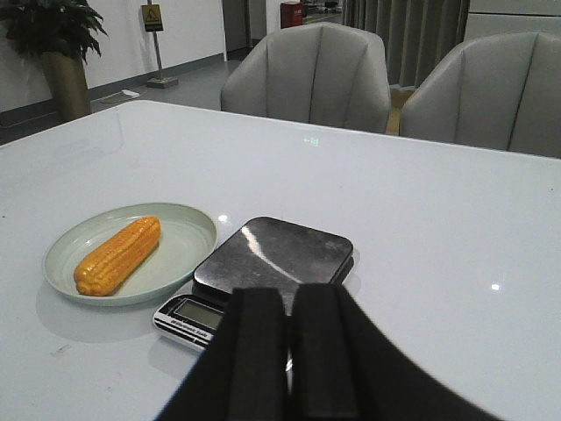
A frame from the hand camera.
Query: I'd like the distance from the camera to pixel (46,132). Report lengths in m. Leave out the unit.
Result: 0.97
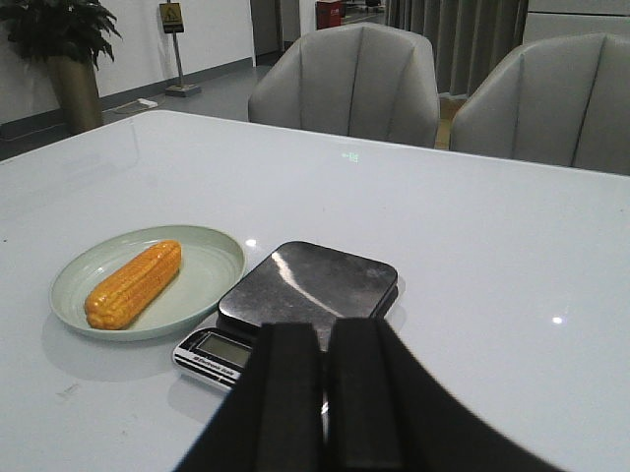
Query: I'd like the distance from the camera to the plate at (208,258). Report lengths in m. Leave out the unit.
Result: 0.57
